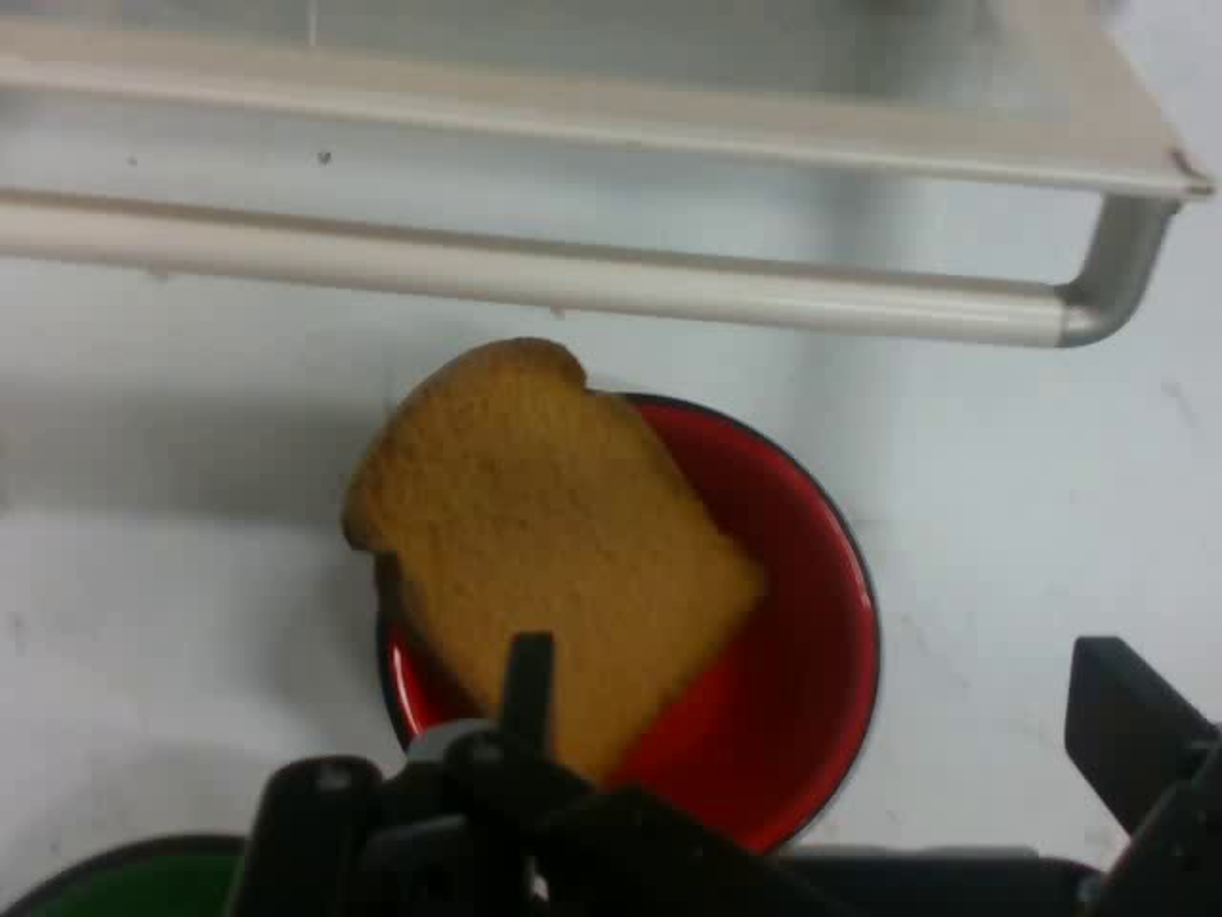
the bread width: 0.13 m
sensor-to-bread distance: 0.36 m
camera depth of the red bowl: 0.39 m
